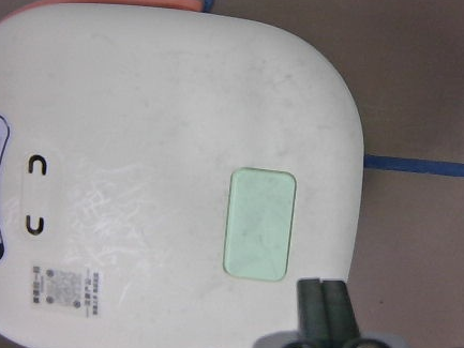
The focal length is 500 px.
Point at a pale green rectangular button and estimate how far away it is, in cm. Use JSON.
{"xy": [258, 223], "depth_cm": 19.6}
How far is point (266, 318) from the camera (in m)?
0.202
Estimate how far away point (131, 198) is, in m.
0.199
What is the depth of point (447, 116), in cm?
36.7
